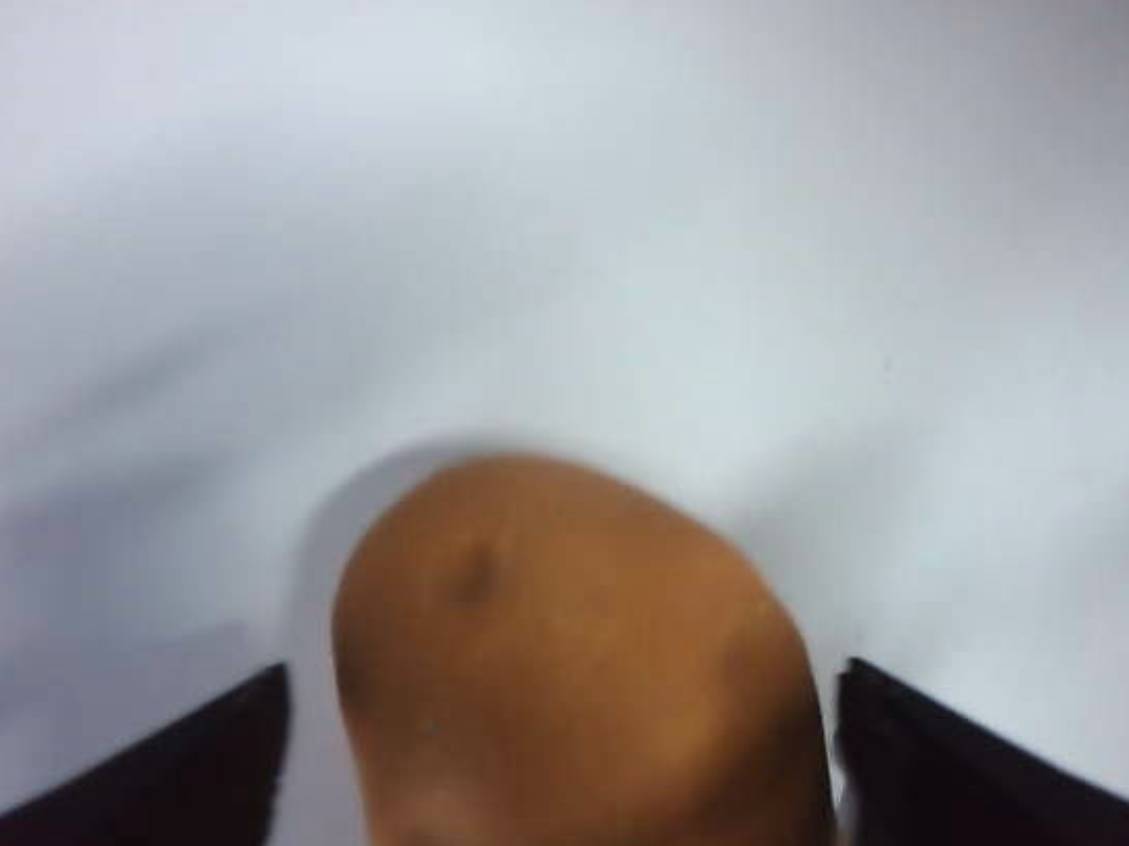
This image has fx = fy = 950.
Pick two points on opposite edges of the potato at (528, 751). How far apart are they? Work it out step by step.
Real span: about 6.1 cm
Edge pixels: (360, 783), (816, 697)
Span in pixels = sqrt((816 - 360)^2 + (783 - 697)^2) = 464 px
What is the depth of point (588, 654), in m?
0.116
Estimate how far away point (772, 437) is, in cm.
16.9
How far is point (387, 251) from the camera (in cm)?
16.0
